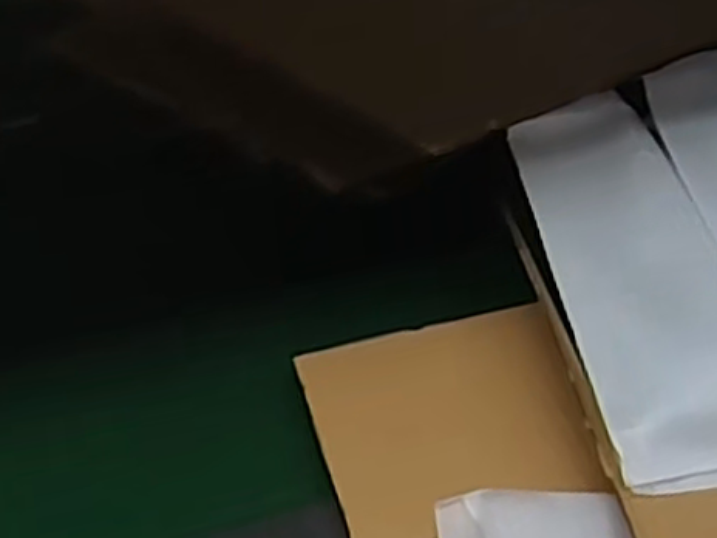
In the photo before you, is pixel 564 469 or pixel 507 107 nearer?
pixel 564 469

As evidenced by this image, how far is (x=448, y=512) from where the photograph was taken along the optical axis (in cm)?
42.1

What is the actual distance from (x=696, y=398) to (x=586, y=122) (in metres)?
0.185

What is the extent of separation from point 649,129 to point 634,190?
0.075 meters

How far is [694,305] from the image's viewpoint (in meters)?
0.482

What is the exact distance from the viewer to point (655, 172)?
53.8cm

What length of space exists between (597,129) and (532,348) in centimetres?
13.9

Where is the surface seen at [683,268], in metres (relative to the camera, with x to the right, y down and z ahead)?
(0.165, 0.000, 0.491)

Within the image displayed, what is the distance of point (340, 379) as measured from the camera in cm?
52.5

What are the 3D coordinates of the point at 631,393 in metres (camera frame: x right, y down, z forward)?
(0.128, 0.058, 0.457)

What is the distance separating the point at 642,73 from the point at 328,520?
1.106 feet

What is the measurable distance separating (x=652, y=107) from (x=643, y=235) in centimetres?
12.3

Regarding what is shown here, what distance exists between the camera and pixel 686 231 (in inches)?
19.90

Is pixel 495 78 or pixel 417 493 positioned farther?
pixel 495 78

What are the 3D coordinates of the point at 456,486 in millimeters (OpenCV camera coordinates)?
(48, 107, 482)

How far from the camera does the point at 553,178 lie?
1.772ft

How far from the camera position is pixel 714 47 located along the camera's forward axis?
0.617 m

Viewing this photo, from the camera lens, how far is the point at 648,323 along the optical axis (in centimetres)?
47.4

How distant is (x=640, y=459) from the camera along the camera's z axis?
0.441 meters

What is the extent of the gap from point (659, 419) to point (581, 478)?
48 millimetres

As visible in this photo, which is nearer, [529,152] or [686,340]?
[686,340]
